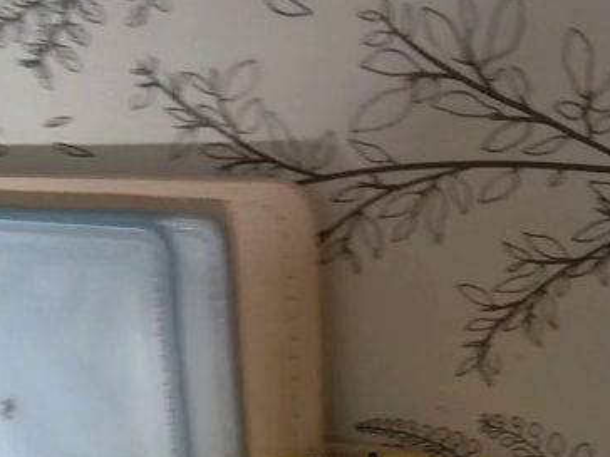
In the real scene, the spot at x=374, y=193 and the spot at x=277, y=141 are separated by 0.6 inches, point to point.
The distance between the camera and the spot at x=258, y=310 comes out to 3.5 inches.
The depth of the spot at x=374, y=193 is 3.4 inches.
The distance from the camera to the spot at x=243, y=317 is 3.5 inches.
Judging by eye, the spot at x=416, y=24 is 3.2 inches from the camera.
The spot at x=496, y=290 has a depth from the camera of 3.4 inches.
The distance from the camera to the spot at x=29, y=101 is 3.8 inches.
